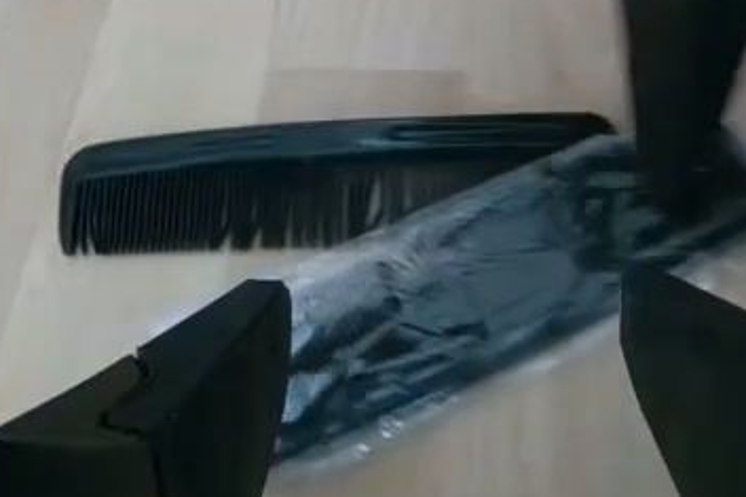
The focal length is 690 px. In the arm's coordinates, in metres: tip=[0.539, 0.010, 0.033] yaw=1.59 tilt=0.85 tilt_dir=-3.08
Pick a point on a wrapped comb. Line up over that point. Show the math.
Wrapped comb: at (489, 280)
Going straight down, the gripper lands at: (448, 339)
Error right in the image ≈ 0.009 m
Error up in the image ≈ 0.012 m
Image right, in the arm's axes = (cos(yaw), sin(yaw)) = (cos(1.59), sin(1.59)) = (-0.019, 1.000)
Image up, in the arm's axes = (-sin(yaw), cos(yaw)) = (-1.000, -0.019)
Move = error right · image right + error up · image up = 0.009 · (-0.019, 1.000) + 0.012 · (-1.000, -0.019) = (-0.012, 0.009) m
Target = tip + move = (0.539, 0.010) + (-0.012, 0.009) = (0.527, 0.019) m
Length of the move = √((-0.012)² + 0.009²) = 0.015 m
Already lined up (within 0.02 m)? 0.015 < 0.02, so yes
